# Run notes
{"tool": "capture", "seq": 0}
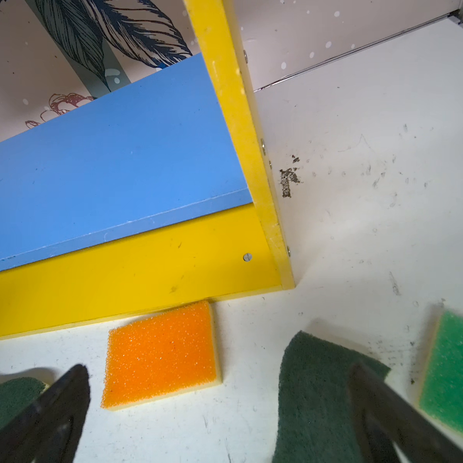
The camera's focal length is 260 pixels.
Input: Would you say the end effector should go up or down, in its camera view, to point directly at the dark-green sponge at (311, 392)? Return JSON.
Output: {"estimate": "down"}
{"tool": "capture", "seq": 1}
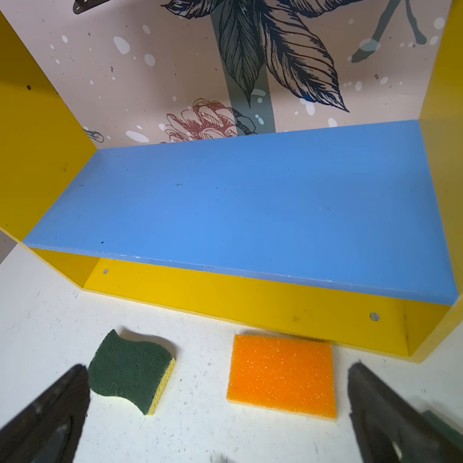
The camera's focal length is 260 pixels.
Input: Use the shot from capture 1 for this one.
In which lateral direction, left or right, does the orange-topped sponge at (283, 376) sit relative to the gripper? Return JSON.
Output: {"estimate": "right"}
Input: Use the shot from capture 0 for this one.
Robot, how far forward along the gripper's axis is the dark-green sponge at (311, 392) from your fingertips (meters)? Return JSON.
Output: {"estimate_m": 0.059}
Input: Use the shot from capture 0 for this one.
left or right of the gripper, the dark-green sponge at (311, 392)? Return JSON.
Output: {"estimate": "right"}
